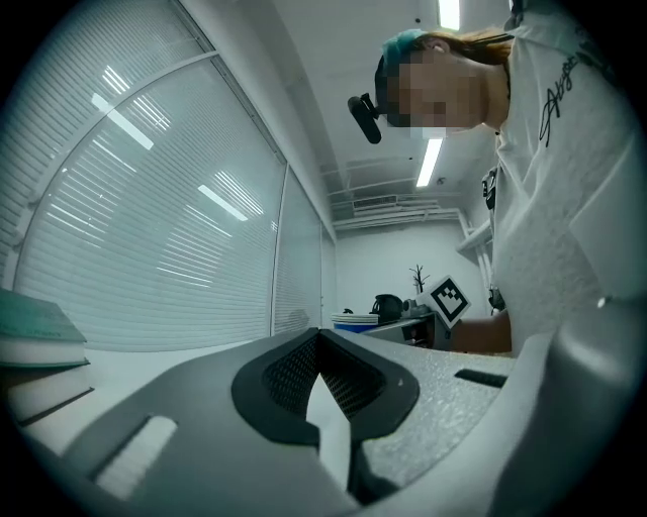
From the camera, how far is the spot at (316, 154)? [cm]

It's 235 centimetres away.

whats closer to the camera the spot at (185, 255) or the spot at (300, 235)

The spot at (185, 255), it seems.

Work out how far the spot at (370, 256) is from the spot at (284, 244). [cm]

That's roughly 238 centimetres.

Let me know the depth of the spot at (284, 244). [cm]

That's 117 centimetres.

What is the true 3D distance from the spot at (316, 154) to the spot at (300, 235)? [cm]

173 centimetres

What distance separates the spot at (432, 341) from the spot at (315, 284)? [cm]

approx 163 centimetres

